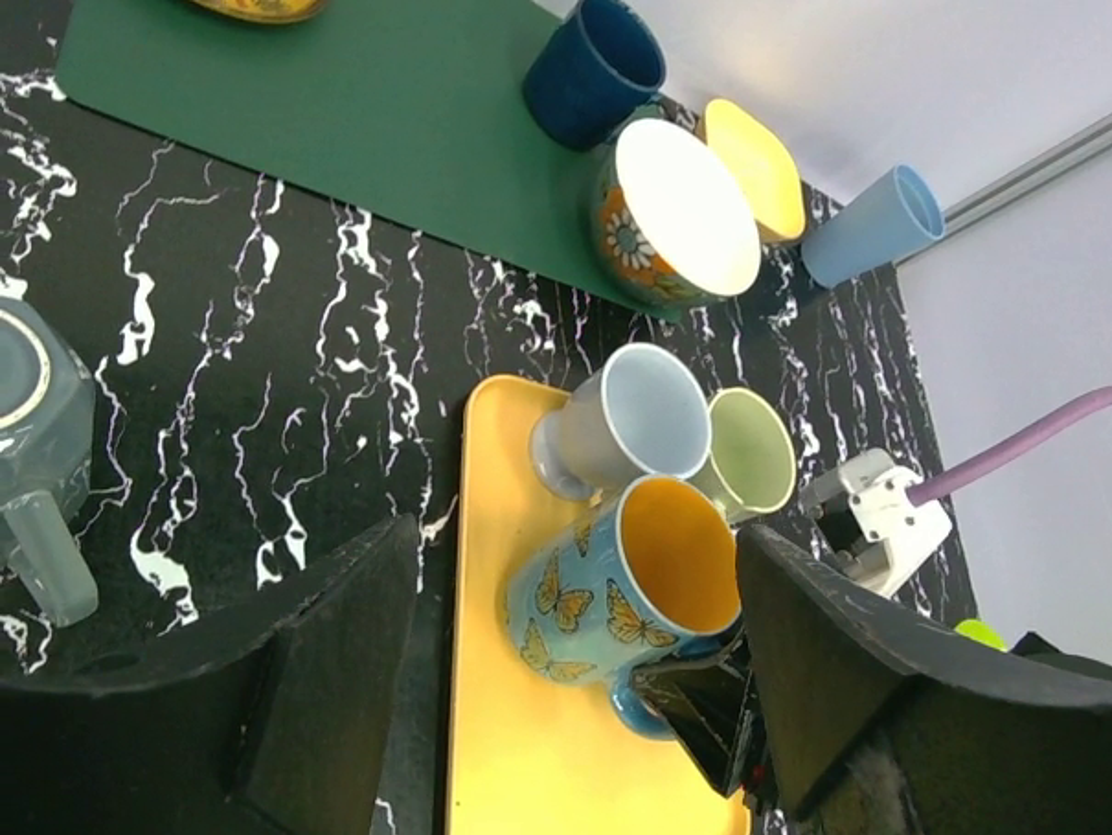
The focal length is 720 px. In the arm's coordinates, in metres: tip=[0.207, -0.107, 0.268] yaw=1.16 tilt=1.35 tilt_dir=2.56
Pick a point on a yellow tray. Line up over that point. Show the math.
Yellow tray: pixel (561, 795)
Where the gripper would land: (261, 669)
Offset right in the picture ≈ 0.174 m
Offset up in the picture ≈ -0.055 m
Picture right, in the arm's axes = (cos(yaw), sin(yaw)) = (cos(1.16), sin(1.16)) = (0.399, 0.917)
Picture up, in the arm's axes = (-sin(yaw), cos(yaw)) = (-0.917, 0.399)
Move = offset right × picture right + offset up × picture up = 0.174 × (0.399, 0.917) + (-0.055) × (-0.917, 0.399) = (0.120, 0.138) m
New position = tip + move = (0.207, -0.107) + (0.120, 0.138) = (0.327, 0.031) m
Distance to move = √(0.120² + 0.138²) = 0.183 m
Lined up to begin with (within 0.02 m)? 0.183 ≥ 0.02, so no
